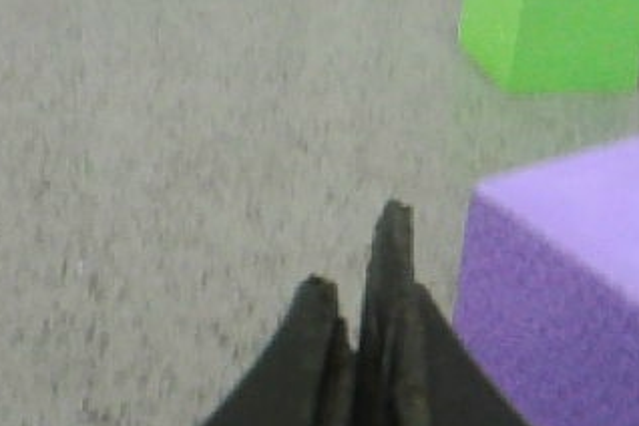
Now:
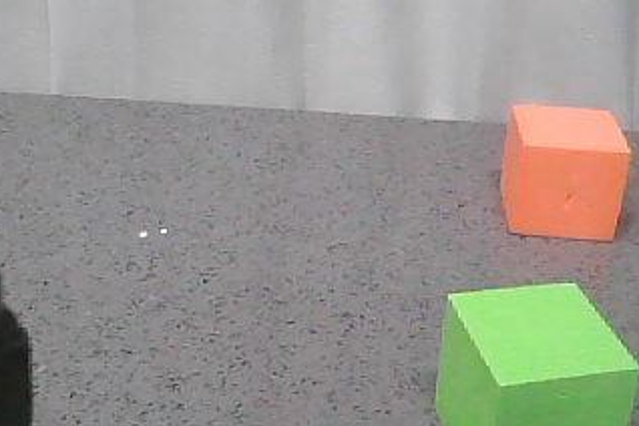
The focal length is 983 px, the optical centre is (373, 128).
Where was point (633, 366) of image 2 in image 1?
out of view
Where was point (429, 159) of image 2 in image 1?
out of view
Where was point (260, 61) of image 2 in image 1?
out of view
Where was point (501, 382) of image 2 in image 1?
out of view
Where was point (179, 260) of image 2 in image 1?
out of view
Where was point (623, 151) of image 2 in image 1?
out of view
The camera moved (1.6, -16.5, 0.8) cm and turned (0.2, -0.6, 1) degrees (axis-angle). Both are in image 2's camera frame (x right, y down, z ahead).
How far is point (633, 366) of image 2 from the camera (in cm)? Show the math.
Same point in image 1: out of view, so can't triangulate
Depth ≈ 38.5 cm
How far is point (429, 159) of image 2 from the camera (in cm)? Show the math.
Same point in image 1: out of view, so can't triangulate
Depth ≈ 67.1 cm
